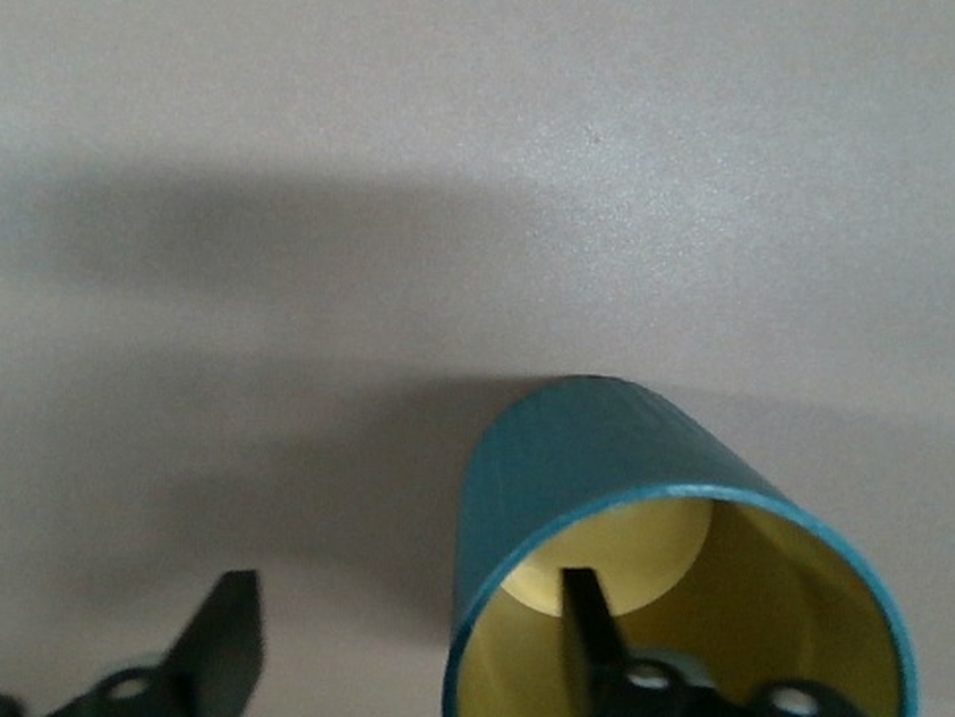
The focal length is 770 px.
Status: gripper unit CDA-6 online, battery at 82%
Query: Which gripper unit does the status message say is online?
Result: CDA-6
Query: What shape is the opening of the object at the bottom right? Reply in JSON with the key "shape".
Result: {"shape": "round"}
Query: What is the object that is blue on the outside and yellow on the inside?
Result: A cup
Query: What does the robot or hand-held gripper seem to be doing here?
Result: Grasping a cup by its rim
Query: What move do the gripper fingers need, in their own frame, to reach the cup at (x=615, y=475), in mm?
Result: right by 38, up by 36, back by 26
